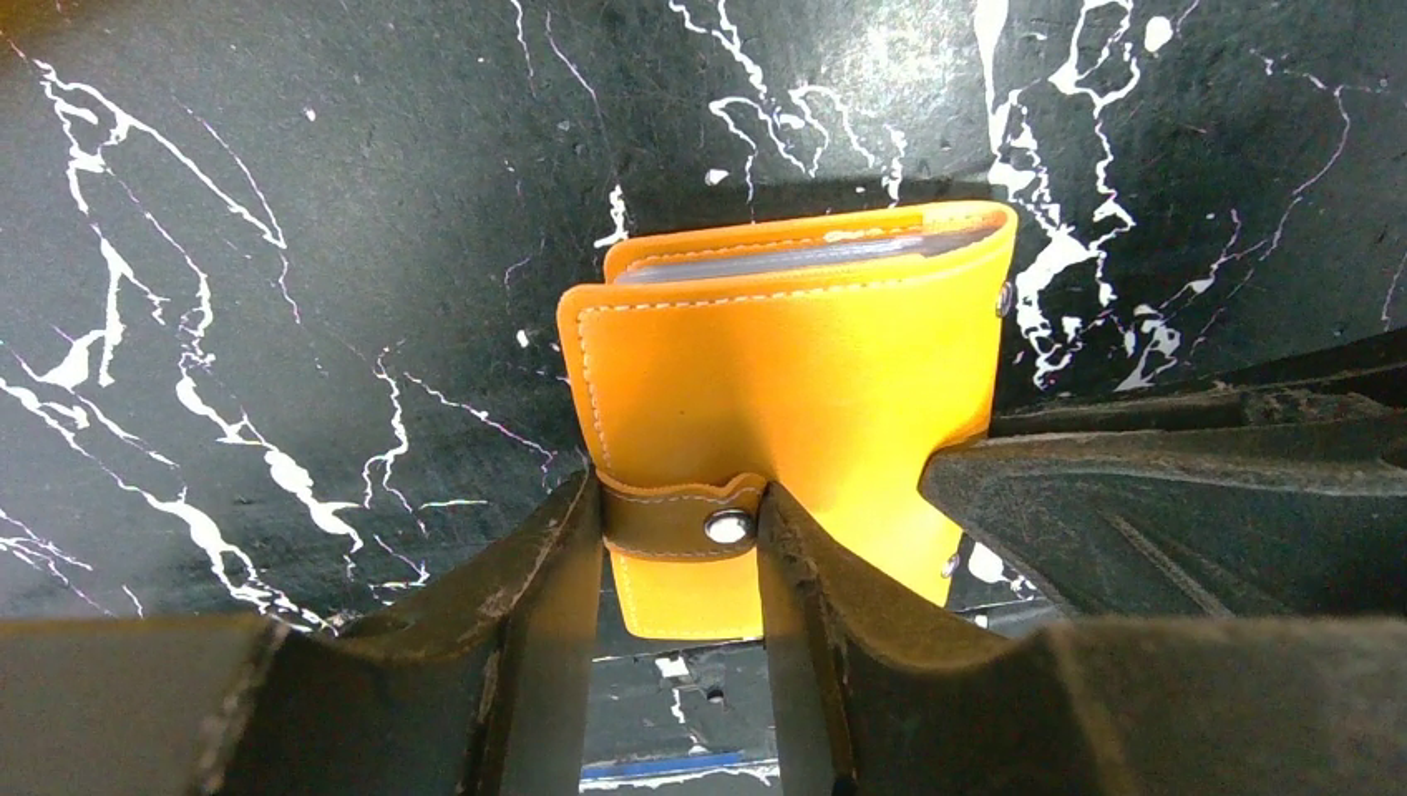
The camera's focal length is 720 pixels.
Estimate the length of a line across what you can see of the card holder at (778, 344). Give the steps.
True size ≈ 8.0 cm
Edge pixels: (587, 448), (989, 403)
Size in pixels = sqrt((989 - 587)^2 + (448 - 403)^2) = 405 px
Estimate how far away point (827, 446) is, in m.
0.141
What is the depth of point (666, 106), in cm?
11.7
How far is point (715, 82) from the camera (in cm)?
11.5
